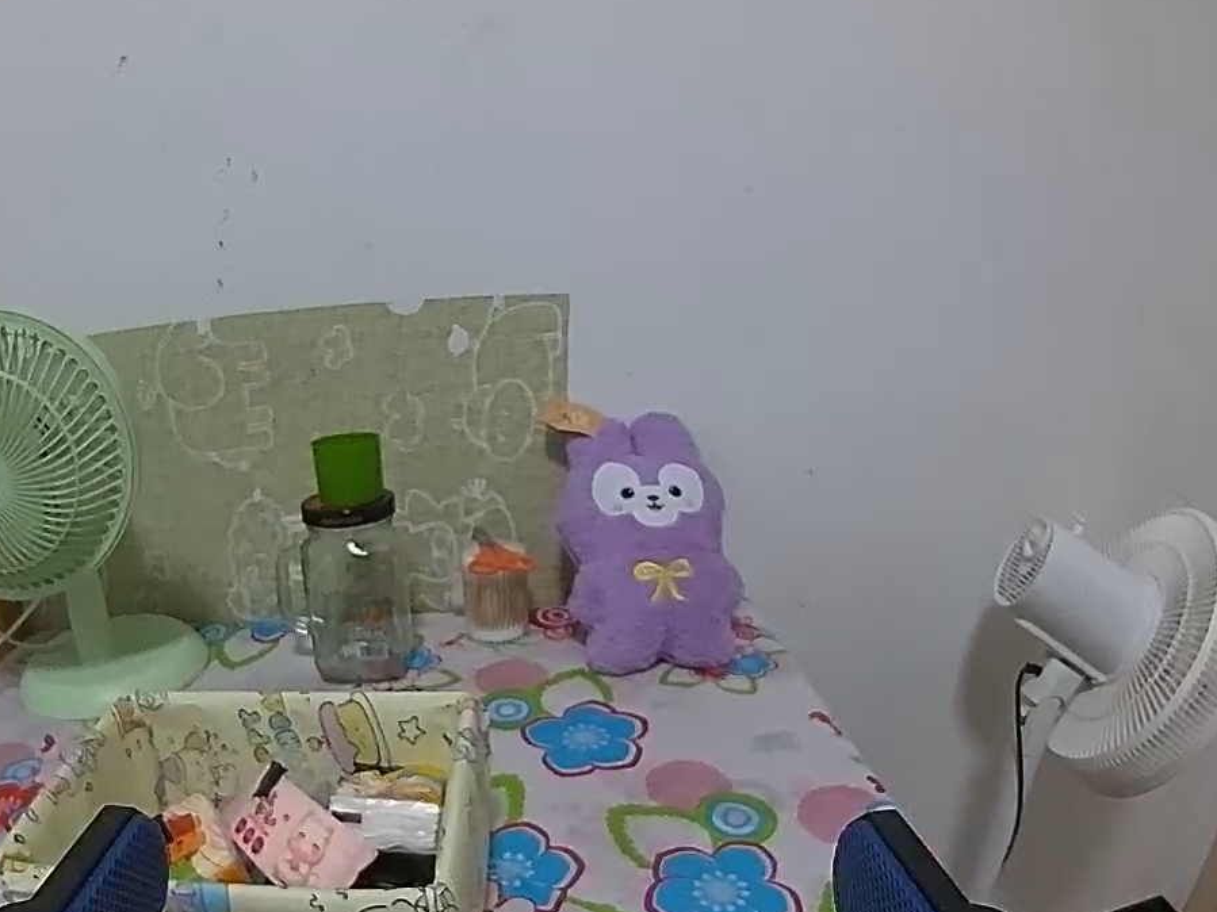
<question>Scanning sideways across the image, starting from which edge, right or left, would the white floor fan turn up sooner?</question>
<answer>right</answer>
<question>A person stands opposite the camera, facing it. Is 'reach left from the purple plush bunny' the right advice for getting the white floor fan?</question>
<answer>yes</answer>
